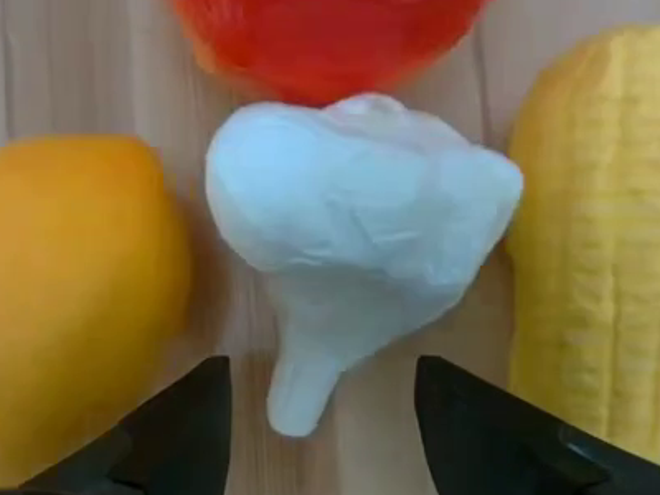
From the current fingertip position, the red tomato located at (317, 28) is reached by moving zero centimetres to the left, seven centimetres up and zero centimetres forward.
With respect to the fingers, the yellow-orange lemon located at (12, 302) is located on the left.
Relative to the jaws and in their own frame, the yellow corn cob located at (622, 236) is five centimetres to the right, three centimetres up and zero centimetres back.
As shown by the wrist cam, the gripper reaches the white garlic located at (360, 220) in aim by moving up.
